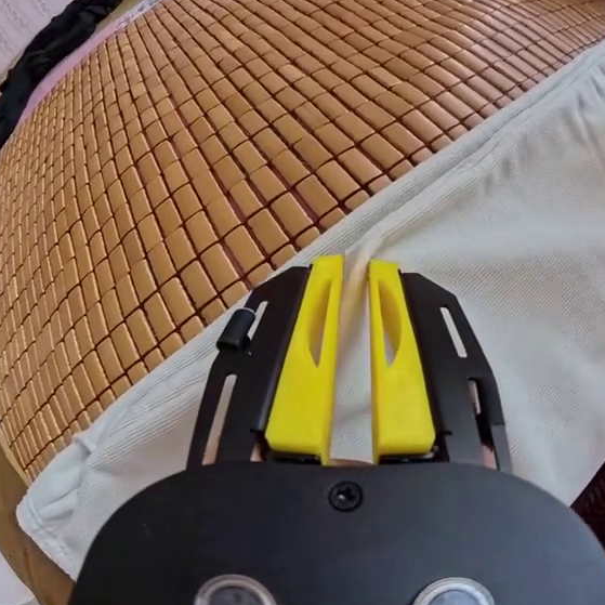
Where along the depth axis is pixel [133, 175], counting from the camera?
[A] 11 in [B] 45 in [C] 23 in
A
Where along the depth axis is pixel [455, 29], counting from the camera?
[A] 17 in [B] 9 in
B
Where along the depth axis is pixel [262, 29], counting from the camera?
[A] 7 in [B] 20 in [C] 4 in [D] 12 in
D
Where along the depth axis is pixel [245, 249], counting from the camera?
[A] 9 in [B] 16 in
A
Where along the depth axis is pixel [474, 58], counting from the camera?
[A] 4 in [B] 9 in
B
